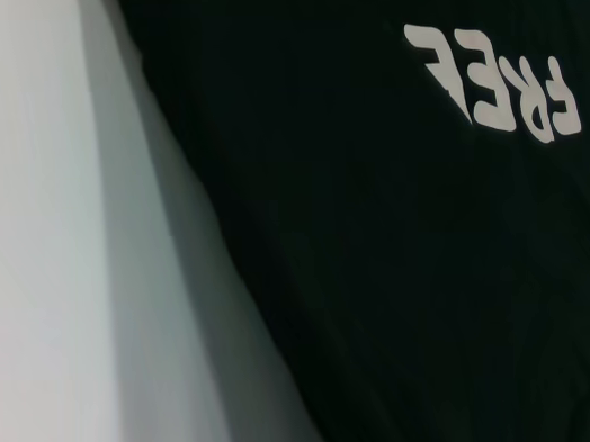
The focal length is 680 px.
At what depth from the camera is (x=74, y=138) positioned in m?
0.189

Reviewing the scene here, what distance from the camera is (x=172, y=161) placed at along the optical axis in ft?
0.688

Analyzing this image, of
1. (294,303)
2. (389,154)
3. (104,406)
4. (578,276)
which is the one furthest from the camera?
(578,276)

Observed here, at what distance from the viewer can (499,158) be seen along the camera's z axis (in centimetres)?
32.7

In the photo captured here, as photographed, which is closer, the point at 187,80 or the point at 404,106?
the point at 187,80

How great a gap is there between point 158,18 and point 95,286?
8.8cm

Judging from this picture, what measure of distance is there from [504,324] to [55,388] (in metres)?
0.188

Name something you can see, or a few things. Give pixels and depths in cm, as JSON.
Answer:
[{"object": "shirt", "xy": [402, 241], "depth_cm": 25.8}, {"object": "lettering", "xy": [497, 84], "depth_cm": 34.6}]

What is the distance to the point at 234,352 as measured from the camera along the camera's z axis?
8.05 inches

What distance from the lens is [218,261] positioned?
210 mm

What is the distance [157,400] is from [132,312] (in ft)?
0.081

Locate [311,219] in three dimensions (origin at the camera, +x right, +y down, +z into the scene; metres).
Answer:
(0.005, 0.000, 0.229)

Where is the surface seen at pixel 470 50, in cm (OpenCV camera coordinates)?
(8.5, -8.3, 33.9)

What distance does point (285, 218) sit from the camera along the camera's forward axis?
0.725ft

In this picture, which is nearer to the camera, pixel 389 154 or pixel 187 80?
pixel 187 80

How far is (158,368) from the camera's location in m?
0.186

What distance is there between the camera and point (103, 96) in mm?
199

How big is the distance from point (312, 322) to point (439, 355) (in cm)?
6.4
